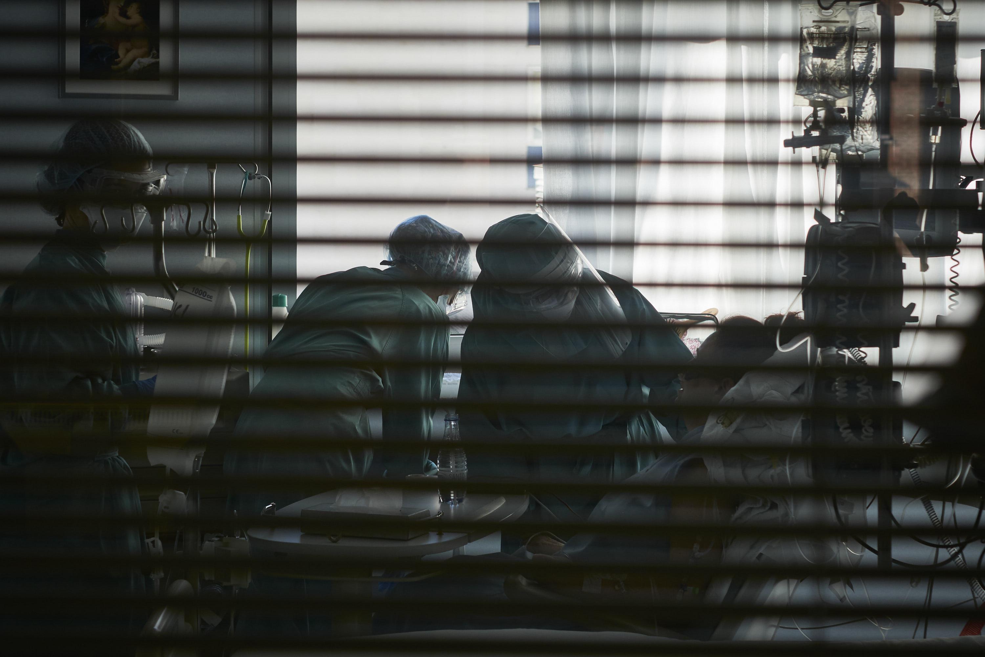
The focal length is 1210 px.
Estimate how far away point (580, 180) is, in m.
2.543
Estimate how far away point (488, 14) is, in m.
2.514
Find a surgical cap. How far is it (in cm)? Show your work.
Pixel: (88, 156)
Endpoints: (37, 190), (132, 126)
Apparent span = sqrt((132 - 37)^2 + (190 - 126)^2) = 115 px
Physical span ≈ 24.1 cm
Depth = focal length * physical span / apparent span = 1210 * 24.1 / 115 = 253.6 cm
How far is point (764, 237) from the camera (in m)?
2.549
